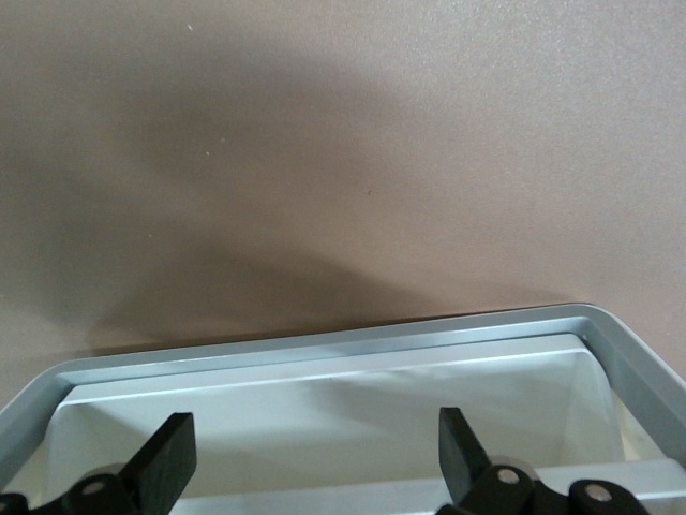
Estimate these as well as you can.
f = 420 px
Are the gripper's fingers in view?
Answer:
Yes, both are visible.
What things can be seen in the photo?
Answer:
A white container with a grey rim, a plain brownish surface with shadows on it, and two black gripper fingers.
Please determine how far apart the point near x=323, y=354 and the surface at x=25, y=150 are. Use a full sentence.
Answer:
The direct distance between the point near x=323, y=354 and the surface at x=25, y=150 works out to 156 mm.
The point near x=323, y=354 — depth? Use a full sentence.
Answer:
The point near x=323, y=354 lies at roughly 201 mm from the camera.
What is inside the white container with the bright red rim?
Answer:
The rim is grey, not red, and no contents are visible.
